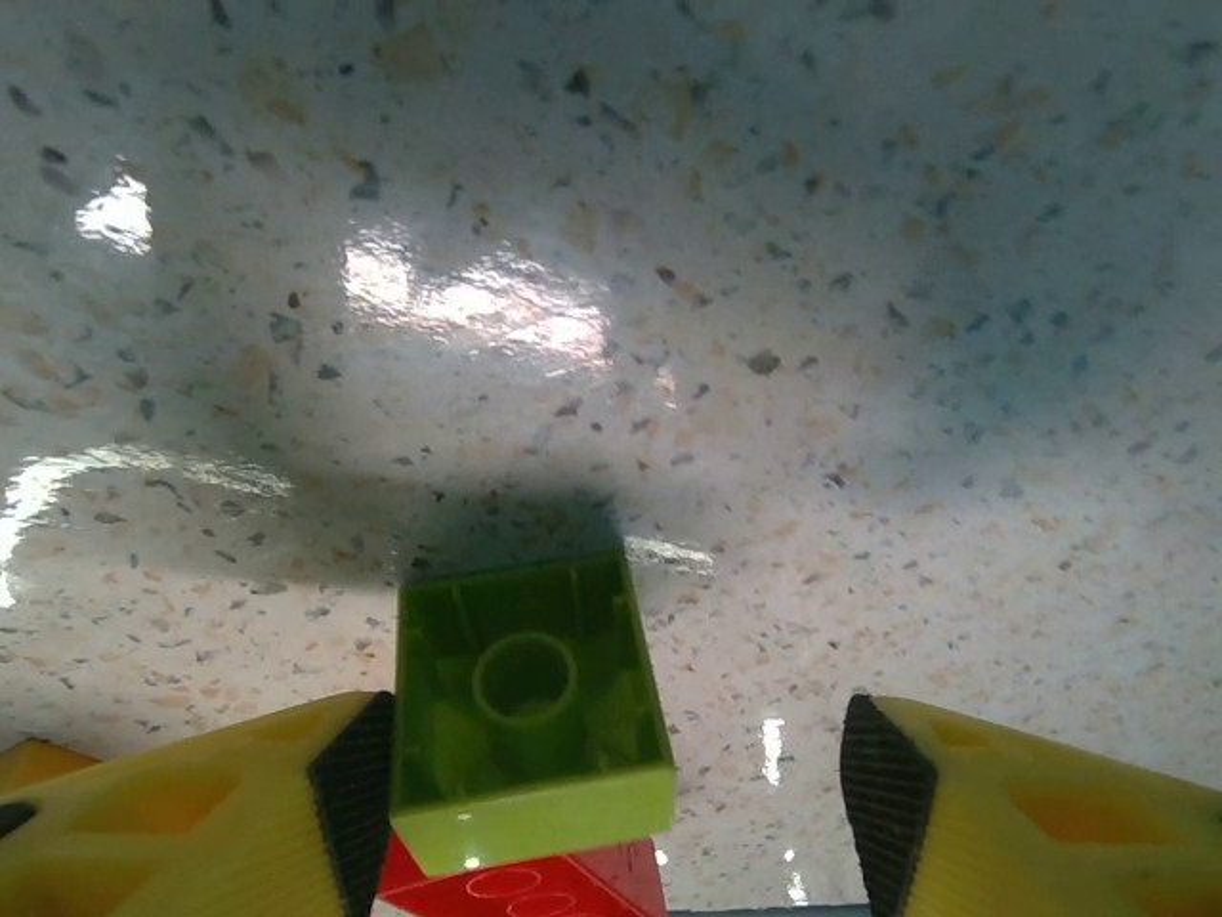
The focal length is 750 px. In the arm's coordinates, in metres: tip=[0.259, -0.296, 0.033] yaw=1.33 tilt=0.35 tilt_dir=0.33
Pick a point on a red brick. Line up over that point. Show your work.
Red brick: at (514, 891)
Where the gripper would land: (621, 730)
Error right in the picture ≈ -0.020 m
Error up in the picture ≈ -0.054 m
Picture right, in the arm's axes = (cos(yaw), sin(yaw)) = (cos(1.33), sin(1.33)) = (0.238, 0.971)
Picture up, in the arm's axes = (-sin(yaw), cos(yaw)) = (-0.971, 0.238)
Move = error right * picture right + error up * picture up = -0.020 * (0.238, 0.971) + (-0.054) * (-0.971, 0.238) = (0.048, -0.032) m
Target = tip + move = (0.259, -0.296) + (0.048, -0.032) = (0.307, -0.328) m
Distance to move = sqrt(0.048^2 + (-0.032)^2) = 0.058 m
Already lined up (within 0.02 m)? 0.058 >= 0.02, so no
